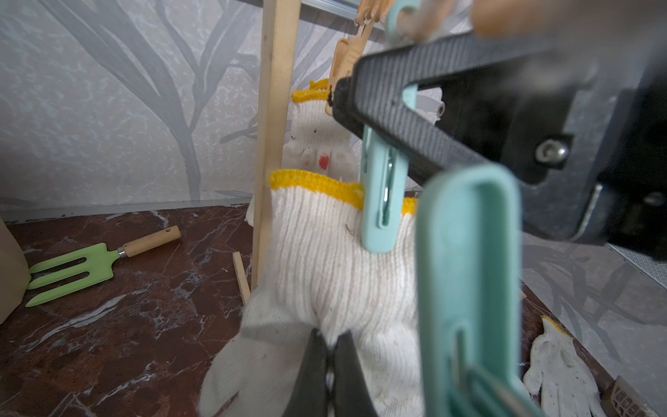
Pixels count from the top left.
The teal clip at (382,202) is at a depth of 82 millimeters.
Depth-wise, of the spot at pixel (76,371) and the spot at pixel (123,70), the nearer is the spot at pixel (76,371).
The teal clip at (382,202) and the green garden fork at (101,263) are 480 millimeters apart.
The camera is separated from the green garden fork at (101,263) by 365 millimeters.
